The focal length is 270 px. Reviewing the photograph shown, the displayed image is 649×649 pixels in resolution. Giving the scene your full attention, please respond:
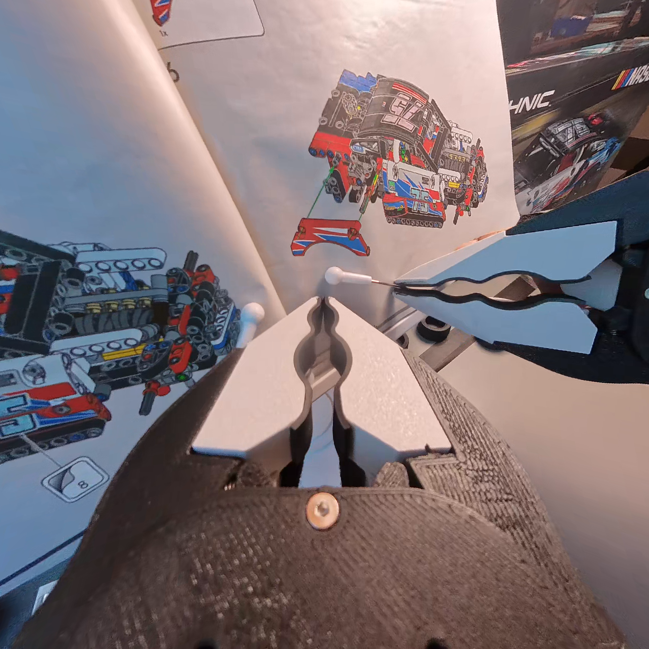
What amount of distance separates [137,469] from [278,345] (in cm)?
5.1

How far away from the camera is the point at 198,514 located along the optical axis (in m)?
0.049

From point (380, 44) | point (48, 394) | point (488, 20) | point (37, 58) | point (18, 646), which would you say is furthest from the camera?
point (488, 20)

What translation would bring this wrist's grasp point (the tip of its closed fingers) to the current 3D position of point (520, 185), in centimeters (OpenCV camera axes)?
(26.6, -17.5, 21.7)

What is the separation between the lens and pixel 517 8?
0.835 feet

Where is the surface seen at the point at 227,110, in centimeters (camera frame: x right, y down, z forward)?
(-4.1, -8.9, 11.4)

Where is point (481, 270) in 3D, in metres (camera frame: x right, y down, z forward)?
(0.086, -0.029, 0.149)

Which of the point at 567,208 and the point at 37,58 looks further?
the point at 567,208

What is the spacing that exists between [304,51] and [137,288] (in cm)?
13.1

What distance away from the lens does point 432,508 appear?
0.166 feet

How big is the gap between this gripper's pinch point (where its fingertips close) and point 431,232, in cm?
10.3

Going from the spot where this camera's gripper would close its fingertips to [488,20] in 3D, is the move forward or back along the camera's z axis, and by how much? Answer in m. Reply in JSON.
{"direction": "forward", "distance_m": 0.050}

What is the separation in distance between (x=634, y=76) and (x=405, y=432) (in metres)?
0.554

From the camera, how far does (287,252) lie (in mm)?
141

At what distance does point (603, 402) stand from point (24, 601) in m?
0.593

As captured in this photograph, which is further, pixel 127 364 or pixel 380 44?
pixel 380 44

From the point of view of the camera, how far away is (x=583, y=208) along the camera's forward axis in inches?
4.87

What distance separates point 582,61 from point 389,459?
46.8 centimetres

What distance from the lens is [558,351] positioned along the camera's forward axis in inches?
5.61

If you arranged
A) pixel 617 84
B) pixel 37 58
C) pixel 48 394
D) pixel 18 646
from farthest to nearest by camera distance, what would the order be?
pixel 617 84 > pixel 48 394 > pixel 37 58 > pixel 18 646

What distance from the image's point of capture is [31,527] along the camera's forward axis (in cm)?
10.3

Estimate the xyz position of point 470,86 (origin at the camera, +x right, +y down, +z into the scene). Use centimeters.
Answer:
(10.5, -17.2, 19.6)

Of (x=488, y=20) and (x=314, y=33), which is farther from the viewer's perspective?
(x=488, y=20)

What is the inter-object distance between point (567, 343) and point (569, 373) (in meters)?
0.016

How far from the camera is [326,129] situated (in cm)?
13.8

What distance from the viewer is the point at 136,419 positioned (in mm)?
112

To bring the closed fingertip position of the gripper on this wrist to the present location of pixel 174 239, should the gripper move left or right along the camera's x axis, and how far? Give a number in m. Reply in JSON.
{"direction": "left", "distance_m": 0.056}
